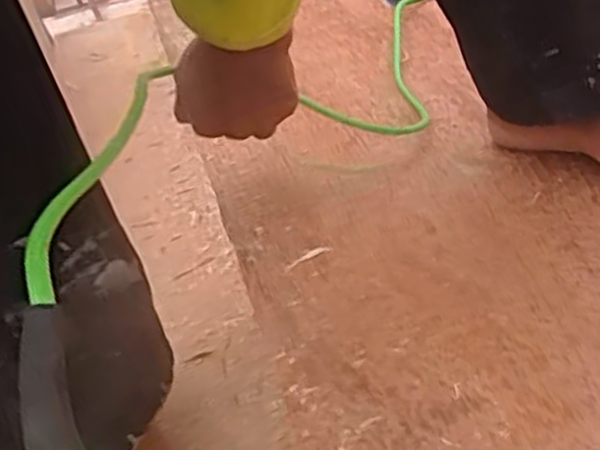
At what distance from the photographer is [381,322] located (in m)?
0.490

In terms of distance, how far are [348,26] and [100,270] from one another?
18.38 inches

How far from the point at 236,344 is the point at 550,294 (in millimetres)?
399

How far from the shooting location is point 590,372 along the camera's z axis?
0.405 metres

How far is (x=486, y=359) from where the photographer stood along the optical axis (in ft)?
1.431

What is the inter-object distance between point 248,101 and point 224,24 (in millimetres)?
101

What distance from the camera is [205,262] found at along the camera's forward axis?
910 mm

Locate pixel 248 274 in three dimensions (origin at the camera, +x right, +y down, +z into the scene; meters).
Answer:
(-0.033, 0.036, 0.569)

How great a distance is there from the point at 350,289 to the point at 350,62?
1.220ft

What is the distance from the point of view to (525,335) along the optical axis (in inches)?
17.36

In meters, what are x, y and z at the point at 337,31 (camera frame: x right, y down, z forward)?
(0.048, -0.239, 0.885)

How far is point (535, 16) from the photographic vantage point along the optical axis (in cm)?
45.1

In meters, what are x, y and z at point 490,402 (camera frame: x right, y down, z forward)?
(0.111, 0.104, 0.410)

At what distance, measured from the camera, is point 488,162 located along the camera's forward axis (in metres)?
0.595

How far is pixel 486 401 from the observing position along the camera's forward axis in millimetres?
412

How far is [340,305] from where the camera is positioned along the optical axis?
513 millimetres
